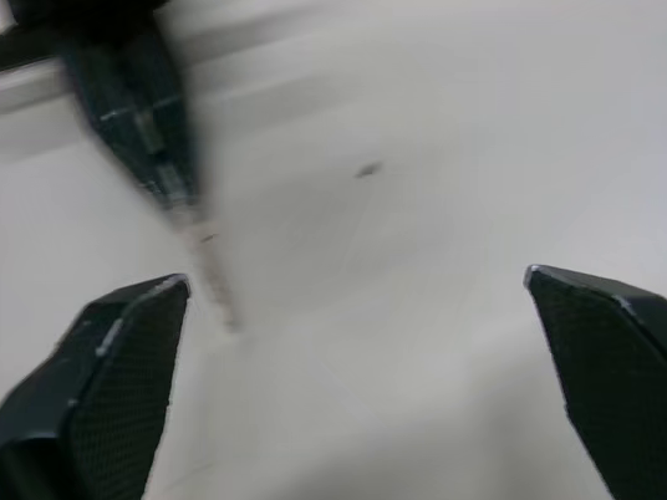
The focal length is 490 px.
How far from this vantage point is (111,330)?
0.07 meters

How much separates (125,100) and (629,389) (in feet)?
0.48

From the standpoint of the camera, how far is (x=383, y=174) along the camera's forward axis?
0.567ft

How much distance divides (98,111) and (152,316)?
0.09 m

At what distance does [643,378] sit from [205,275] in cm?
11.0

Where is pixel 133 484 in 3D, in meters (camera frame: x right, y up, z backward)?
(-0.029, -0.034, -0.070)

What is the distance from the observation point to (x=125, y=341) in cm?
6.8

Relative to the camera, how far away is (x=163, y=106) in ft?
0.49

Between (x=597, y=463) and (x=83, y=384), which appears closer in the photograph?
(x=83, y=384)

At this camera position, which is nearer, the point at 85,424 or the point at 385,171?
the point at 85,424

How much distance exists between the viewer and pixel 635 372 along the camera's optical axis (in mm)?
70

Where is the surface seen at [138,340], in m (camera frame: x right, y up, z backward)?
(-0.030, -0.014, -0.073)

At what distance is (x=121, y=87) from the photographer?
0.482 ft

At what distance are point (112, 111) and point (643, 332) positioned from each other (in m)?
0.14

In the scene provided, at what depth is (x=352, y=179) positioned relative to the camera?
0.17 m

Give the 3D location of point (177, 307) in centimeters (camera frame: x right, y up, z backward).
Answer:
(-3.1, -1.1, -9.4)

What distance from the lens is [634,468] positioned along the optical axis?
70mm

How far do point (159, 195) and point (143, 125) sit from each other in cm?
2.2

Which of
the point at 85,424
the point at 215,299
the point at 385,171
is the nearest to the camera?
the point at 85,424

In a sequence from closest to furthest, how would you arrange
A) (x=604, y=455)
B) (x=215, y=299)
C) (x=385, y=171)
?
(x=604, y=455)
(x=215, y=299)
(x=385, y=171)

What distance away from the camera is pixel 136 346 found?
72 millimetres

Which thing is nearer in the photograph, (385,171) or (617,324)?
(617,324)
